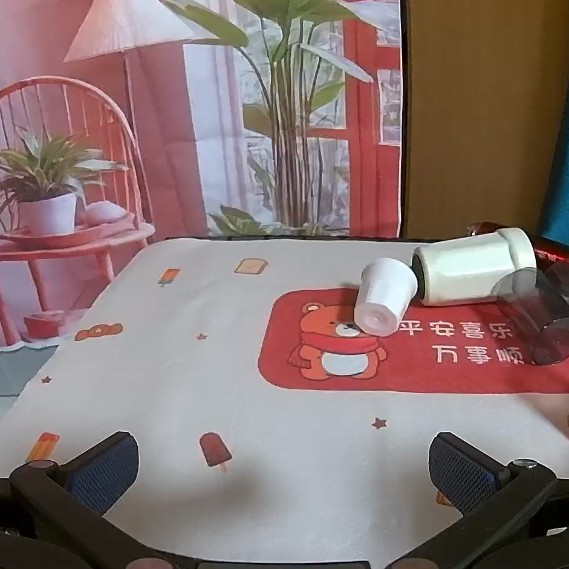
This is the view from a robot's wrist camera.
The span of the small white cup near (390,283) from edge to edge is 5 cm.
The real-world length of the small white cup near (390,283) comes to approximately 8 cm.
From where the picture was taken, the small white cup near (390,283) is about 45 cm away.
